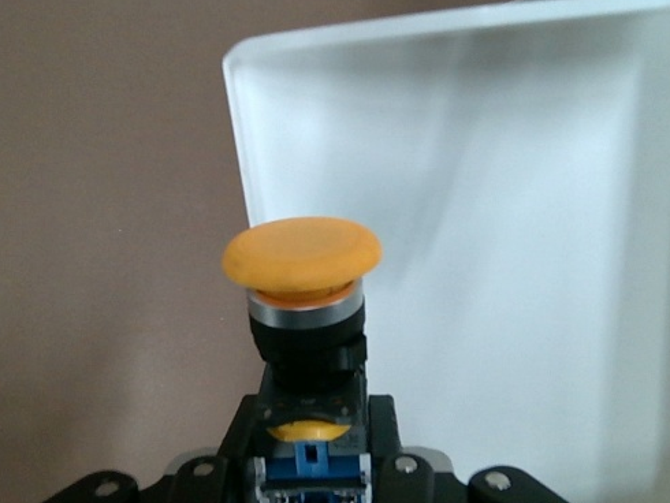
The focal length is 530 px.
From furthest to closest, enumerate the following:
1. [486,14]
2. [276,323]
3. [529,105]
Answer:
[529,105], [486,14], [276,323]

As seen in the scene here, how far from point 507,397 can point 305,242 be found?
0.175 m

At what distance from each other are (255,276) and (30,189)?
0.358 meters

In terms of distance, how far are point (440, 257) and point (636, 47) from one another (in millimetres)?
106

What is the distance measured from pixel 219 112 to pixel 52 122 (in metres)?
0.122

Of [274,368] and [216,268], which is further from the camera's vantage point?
[216,268]

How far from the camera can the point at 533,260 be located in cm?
22.3

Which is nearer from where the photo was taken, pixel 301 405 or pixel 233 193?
pixel 301 405

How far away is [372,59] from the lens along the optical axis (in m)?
0.178

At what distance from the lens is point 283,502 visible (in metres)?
0.140

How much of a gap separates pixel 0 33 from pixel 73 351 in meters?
0.255

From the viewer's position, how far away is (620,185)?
0.675 feet

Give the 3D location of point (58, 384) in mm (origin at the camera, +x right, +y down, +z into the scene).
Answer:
(-240, 116, 469)

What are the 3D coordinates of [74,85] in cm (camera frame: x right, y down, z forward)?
(-18.8, -12.0, 38.2)

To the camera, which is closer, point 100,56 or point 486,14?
point 486,14

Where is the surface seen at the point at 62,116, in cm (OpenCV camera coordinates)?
(-20.0, -9.9, 38.9)

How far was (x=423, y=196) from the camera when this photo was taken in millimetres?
208

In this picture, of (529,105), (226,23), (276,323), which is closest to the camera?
(276,323)

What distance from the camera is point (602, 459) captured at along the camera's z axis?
0.282m

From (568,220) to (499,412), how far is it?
4.23 inches

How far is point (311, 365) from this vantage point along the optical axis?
0.435ft

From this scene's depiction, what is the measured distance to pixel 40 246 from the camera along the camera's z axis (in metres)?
0.423

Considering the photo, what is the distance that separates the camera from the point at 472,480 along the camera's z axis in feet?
0.364
